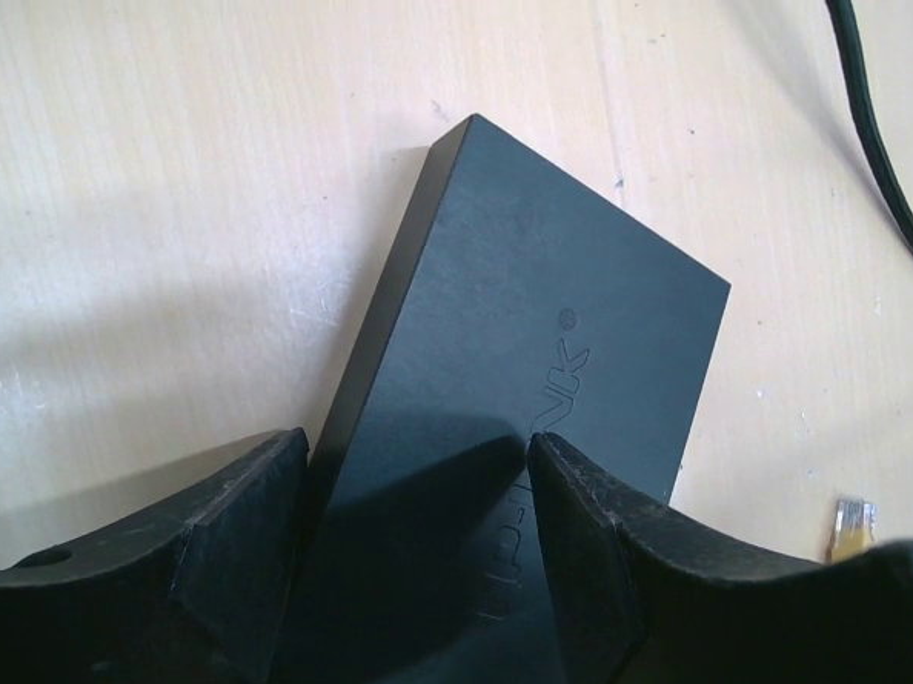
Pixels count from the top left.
measured fingertip distance to the dark box at pixel (532, 311): 4.3 centimetres
